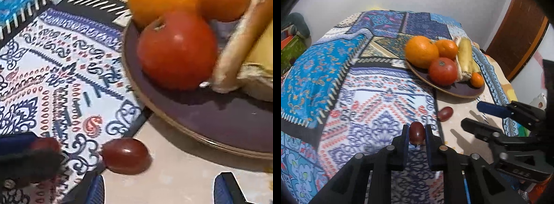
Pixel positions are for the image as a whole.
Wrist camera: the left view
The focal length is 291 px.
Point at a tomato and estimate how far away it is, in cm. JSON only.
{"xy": [178, 49], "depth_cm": 15.5}
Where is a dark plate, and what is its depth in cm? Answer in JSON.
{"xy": [241, 124], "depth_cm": 16.9}
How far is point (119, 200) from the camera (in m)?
0.156
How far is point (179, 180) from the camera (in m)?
0.160
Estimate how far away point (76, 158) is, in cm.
17.7
